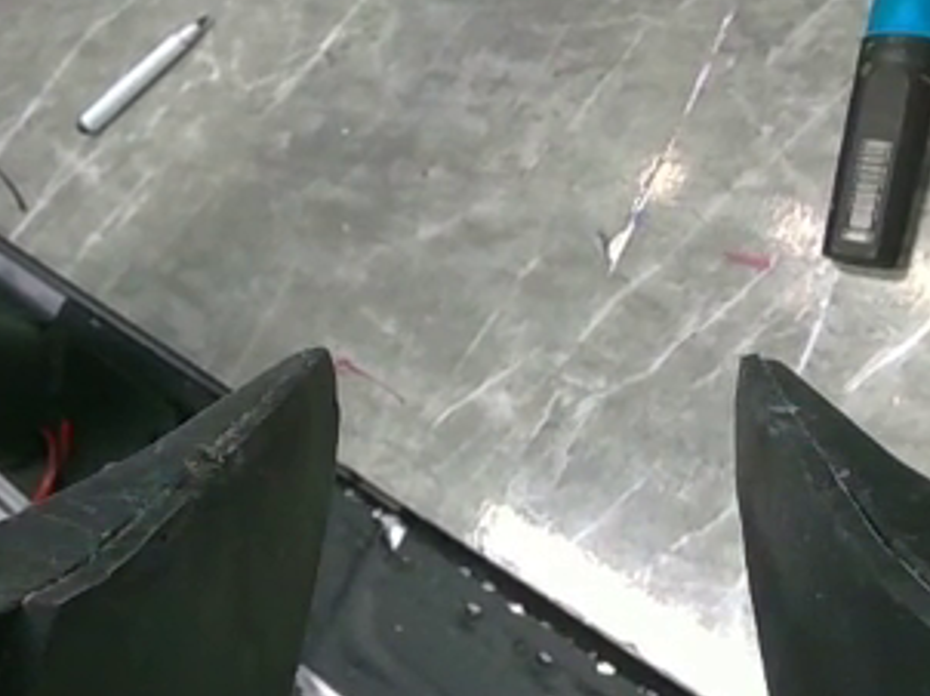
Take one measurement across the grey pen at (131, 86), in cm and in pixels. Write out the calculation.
Real span ≈ 8.7 cm
Endpoints: (81, 131), (208, 18)
Apparent span = sqrt((208 - 81)^2 + (131 - 18)^2) = 170 px
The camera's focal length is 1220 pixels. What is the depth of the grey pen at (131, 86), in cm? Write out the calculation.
Depth = focal length * real span / apparent span = 1220 * 8.7 / 170 = 62.4 cm
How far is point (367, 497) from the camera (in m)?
0.449
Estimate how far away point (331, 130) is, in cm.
51.7
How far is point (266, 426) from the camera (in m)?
0.118
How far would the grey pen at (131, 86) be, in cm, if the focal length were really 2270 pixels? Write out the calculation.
Depth = focal length * real span / apparent span = 2270 * 8.7 / 170 = 116.2 cm
